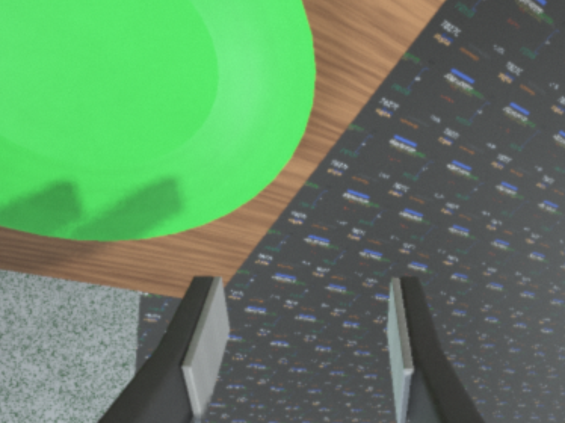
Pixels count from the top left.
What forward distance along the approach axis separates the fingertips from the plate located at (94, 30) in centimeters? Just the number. 15.4
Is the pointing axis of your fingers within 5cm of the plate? No.
